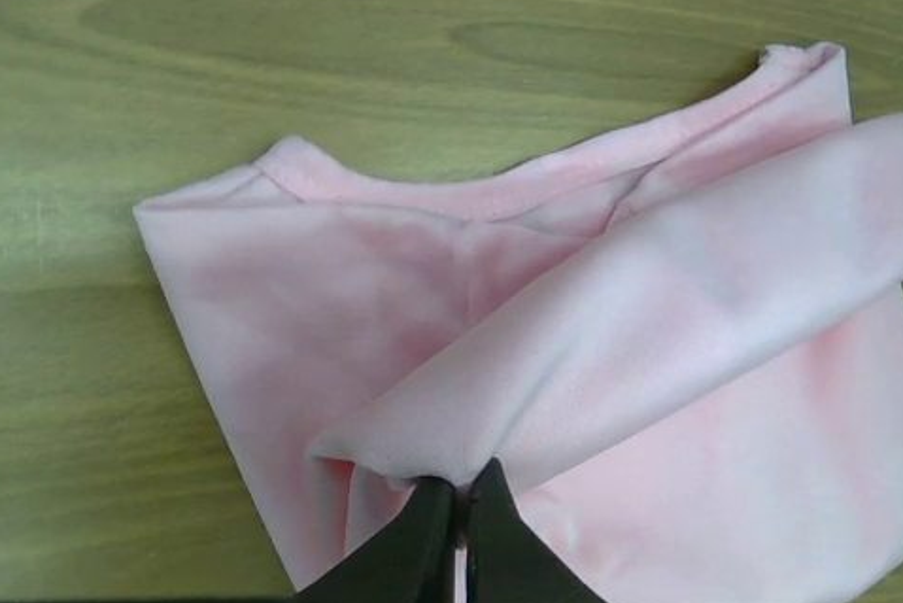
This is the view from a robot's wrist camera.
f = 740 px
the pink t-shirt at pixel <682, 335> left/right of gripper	Right
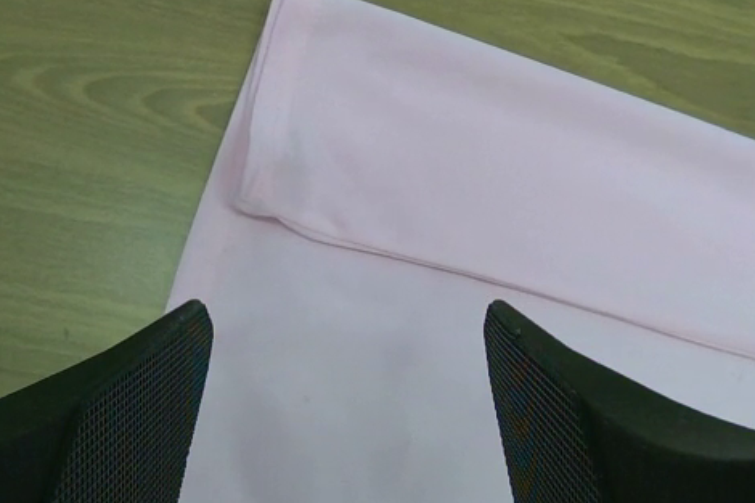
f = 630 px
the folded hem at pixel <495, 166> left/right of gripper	Right
